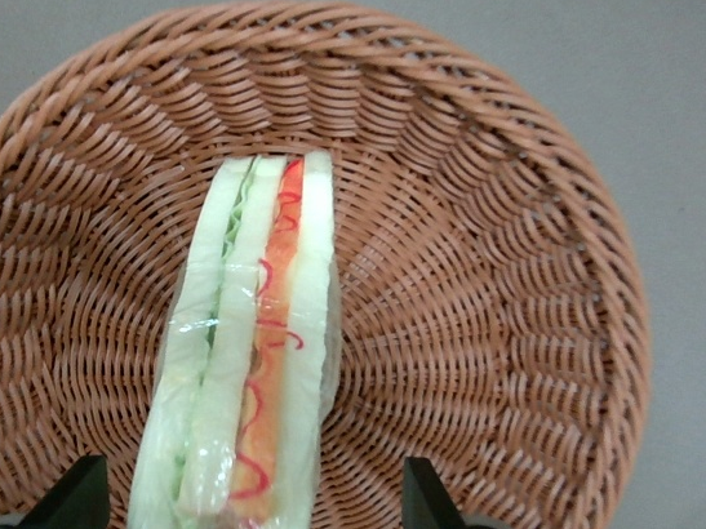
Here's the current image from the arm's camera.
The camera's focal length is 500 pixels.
**Question:** What planar move lines the claw up with the sandwich at pixel (248,363), no forward motion?
(1) 0 cm left and 4 cm up (2) 0 cm left and 4 cm down
**Answer:** (1)

